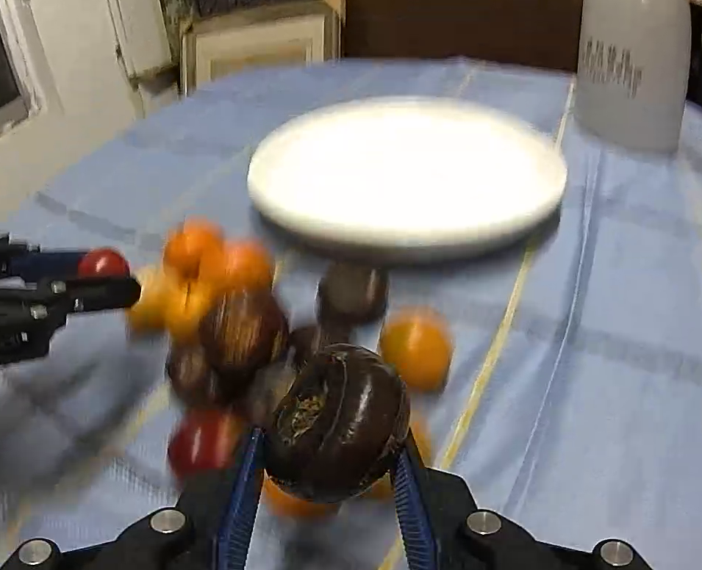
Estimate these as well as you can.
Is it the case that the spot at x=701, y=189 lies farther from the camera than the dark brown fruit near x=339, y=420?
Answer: yes
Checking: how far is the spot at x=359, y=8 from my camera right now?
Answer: 118.2 centimetres
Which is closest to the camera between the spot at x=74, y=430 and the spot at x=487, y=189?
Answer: the spot at x=74, y=430
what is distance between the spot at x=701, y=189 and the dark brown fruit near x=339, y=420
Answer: 45.5 centimetres
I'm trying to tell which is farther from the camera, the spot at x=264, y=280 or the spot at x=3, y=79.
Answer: the spot at x=3, y=79
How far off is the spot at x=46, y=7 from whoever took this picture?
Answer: 97.6 centimetres
